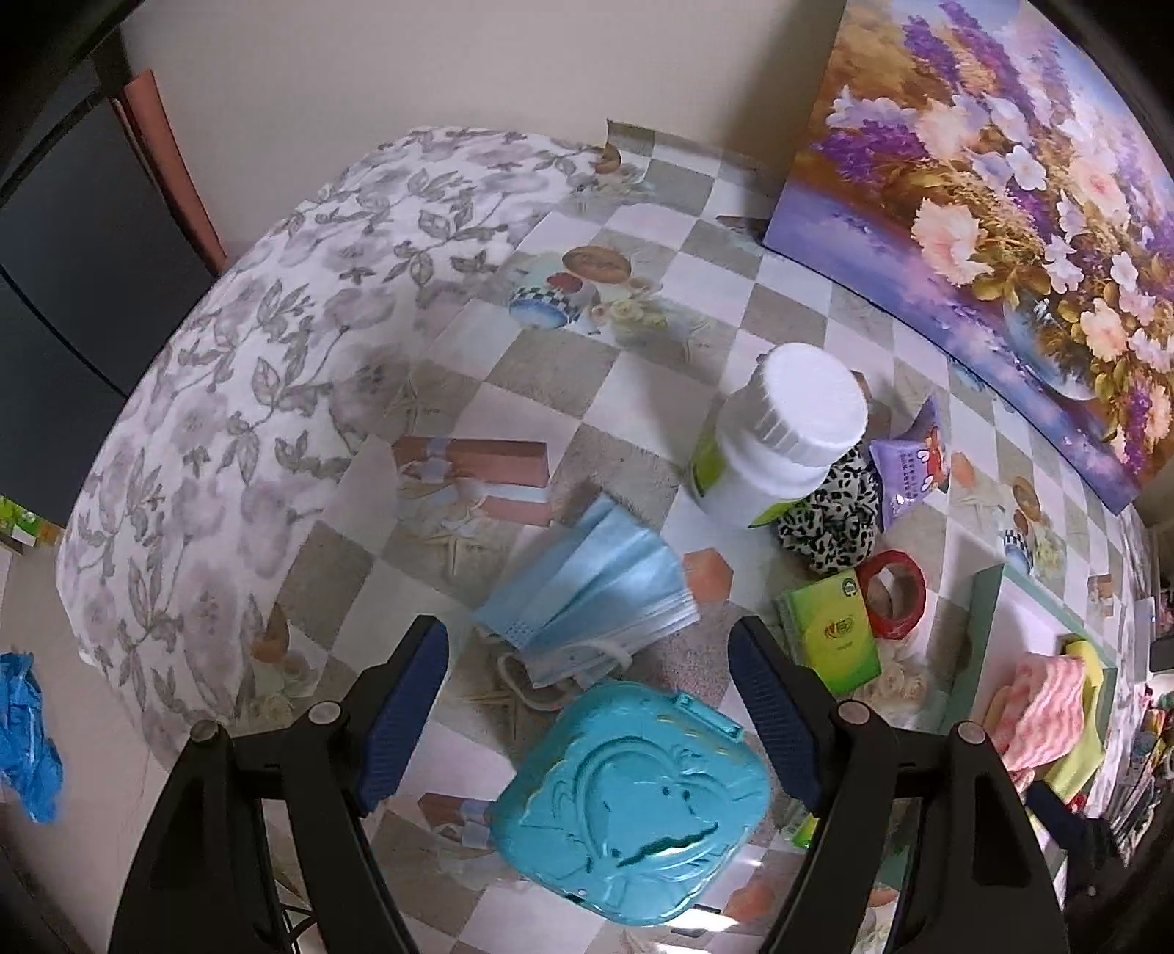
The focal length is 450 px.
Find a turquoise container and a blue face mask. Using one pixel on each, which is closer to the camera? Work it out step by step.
Turquoise container: at (642, 793), depth ≈ 11.9 cm
Blue face mask: at (605, 591), depth ≈ 20.3 cm
Compare the depths: 11.9 < 20.3
Answer: turquoise container
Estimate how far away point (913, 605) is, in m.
0.217
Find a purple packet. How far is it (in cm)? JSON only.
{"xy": [910, 461], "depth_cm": 22.4}
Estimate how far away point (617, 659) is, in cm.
19.5
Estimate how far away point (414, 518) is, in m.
0.237
